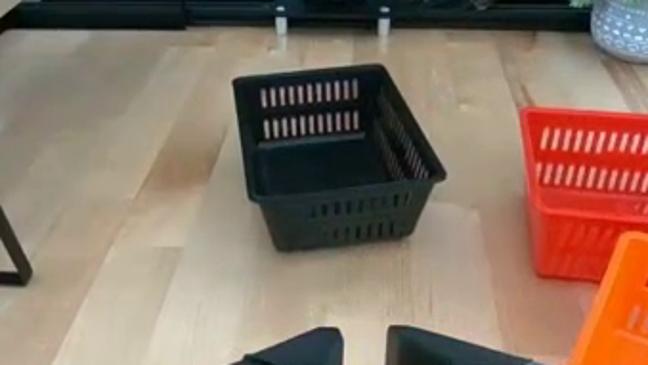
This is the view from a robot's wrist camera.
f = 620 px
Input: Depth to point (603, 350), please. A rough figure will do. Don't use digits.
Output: twelve inches
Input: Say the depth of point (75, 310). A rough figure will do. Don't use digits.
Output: fourteen inches
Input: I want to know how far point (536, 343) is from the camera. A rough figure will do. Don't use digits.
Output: thirteen inches
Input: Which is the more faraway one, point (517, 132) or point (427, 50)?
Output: point (427, 50)
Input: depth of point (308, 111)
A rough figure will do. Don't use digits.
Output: eighteen inches
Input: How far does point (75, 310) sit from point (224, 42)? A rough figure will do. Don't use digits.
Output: fifteen inches
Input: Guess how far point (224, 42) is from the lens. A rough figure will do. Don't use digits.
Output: twenty-six inches
